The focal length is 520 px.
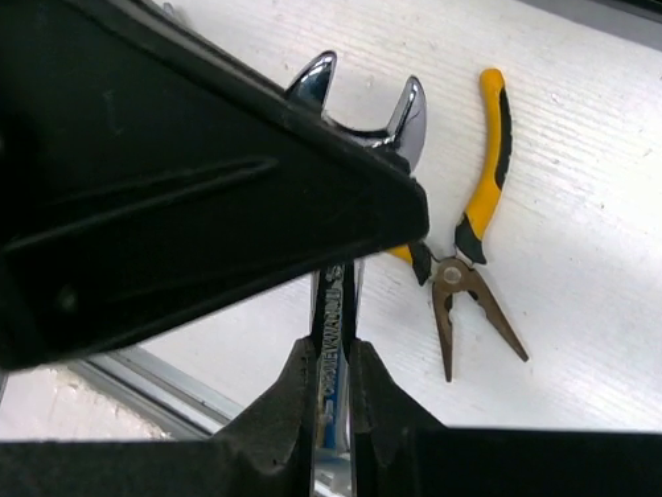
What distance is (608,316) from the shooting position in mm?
260

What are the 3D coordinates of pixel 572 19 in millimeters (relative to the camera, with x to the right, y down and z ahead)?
(118, -112, 255)

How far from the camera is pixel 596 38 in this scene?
252 mm

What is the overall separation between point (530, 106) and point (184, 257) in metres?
0.220

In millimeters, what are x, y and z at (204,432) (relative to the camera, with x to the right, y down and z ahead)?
(-83, 121, 335)

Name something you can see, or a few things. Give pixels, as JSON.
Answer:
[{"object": "silver spanner", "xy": [404, 135]}]

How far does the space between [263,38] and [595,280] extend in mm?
223

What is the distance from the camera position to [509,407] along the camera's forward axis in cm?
27.8

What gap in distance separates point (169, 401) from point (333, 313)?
0.245 meters

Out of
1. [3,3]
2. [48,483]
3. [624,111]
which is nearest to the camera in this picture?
[48,483]

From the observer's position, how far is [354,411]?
92 mm

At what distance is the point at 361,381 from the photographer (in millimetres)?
107

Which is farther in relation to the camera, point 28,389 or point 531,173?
point 28,389

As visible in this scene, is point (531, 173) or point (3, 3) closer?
point (3, 3)

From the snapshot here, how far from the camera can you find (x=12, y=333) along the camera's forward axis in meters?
0.089

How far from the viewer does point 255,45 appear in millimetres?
301

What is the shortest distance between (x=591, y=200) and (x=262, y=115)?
0.218 m

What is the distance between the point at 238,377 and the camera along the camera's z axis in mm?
323
